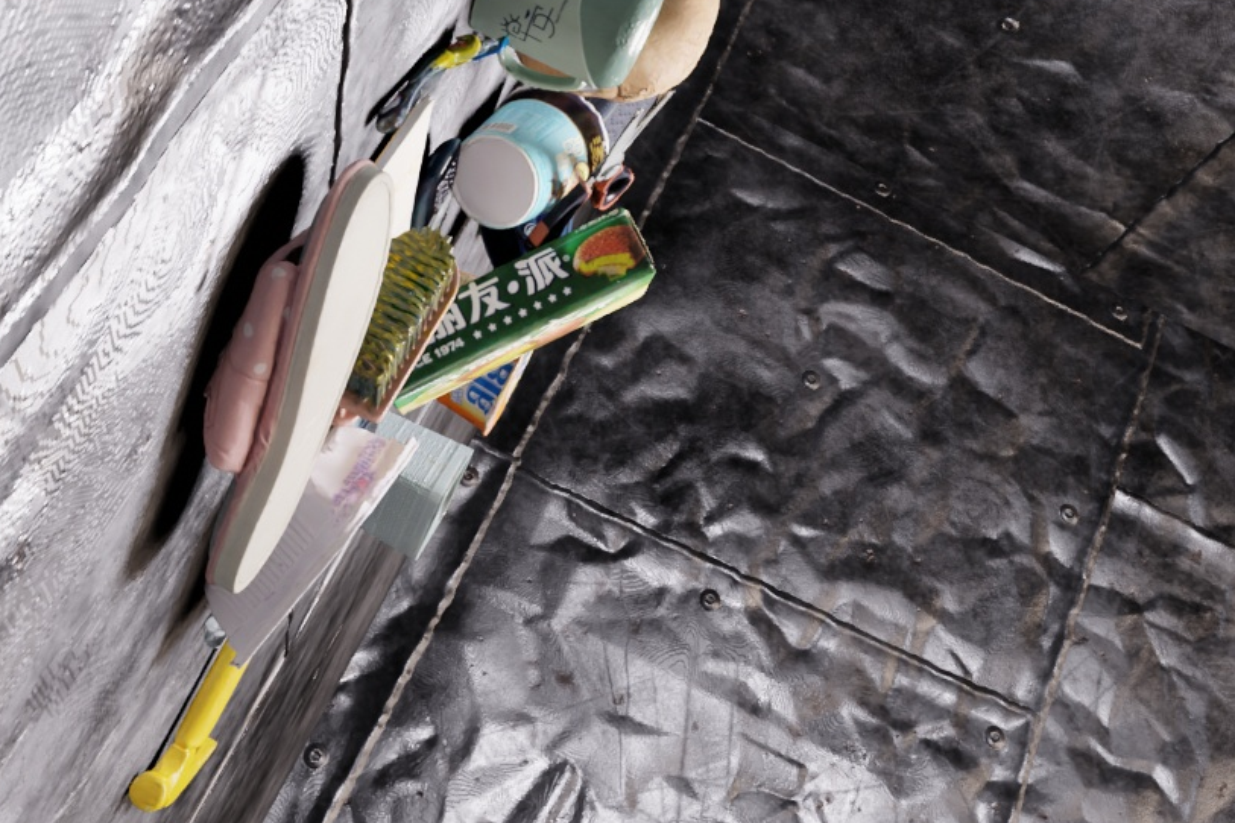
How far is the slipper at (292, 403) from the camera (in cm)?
74.4
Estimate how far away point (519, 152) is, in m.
1.08
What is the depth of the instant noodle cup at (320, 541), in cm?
98.3
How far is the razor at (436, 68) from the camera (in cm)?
83.2
